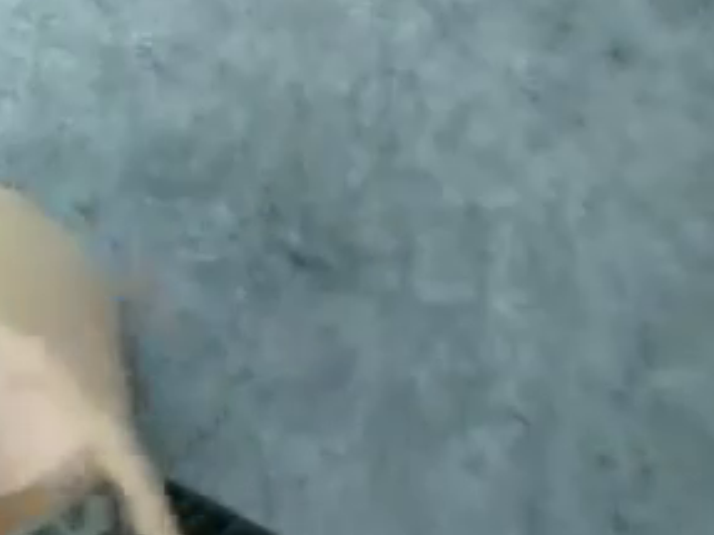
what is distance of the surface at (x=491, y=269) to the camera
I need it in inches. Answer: It's roughly 8.3 in from the lens.
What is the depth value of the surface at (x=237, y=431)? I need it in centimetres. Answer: About 20.6 cm from the camera.
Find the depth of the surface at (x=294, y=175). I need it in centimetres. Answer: The depth is 20.9 cm.
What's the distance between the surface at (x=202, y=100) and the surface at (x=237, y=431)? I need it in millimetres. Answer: Estimated: 61 mm.
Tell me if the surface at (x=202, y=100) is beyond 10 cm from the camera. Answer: yep
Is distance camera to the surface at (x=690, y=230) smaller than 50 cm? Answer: yep
